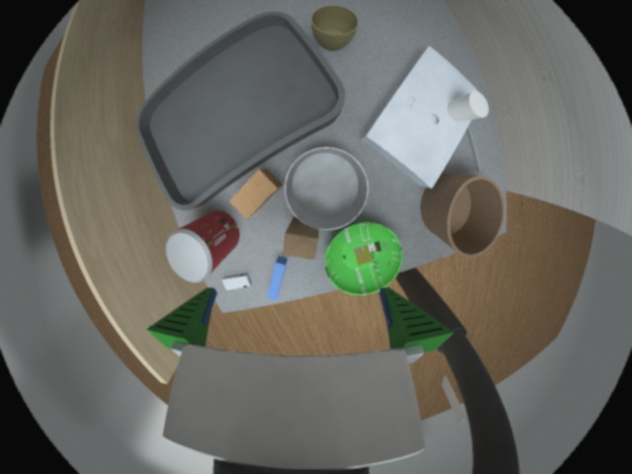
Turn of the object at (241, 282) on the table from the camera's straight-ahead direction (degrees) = 75°
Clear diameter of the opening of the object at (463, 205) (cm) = 10.8 centimeters
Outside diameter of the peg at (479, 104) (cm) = 3.6 centimeters
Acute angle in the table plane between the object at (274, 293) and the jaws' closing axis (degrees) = 73°
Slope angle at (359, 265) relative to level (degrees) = 1°
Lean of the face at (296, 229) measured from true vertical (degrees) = 0°
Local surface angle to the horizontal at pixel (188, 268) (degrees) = 0°
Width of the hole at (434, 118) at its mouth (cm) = 1.6 centimeters
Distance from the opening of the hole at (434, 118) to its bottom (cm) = 0.9 centimeters
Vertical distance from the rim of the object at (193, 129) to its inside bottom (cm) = 3.1 centimeters
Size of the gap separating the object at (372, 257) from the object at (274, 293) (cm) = 6.1 centimeters
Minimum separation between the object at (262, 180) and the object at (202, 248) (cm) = 3.3 centimeters
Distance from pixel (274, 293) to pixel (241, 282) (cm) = 6.3 centimeters
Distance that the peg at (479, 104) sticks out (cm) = 5.5 centimeters
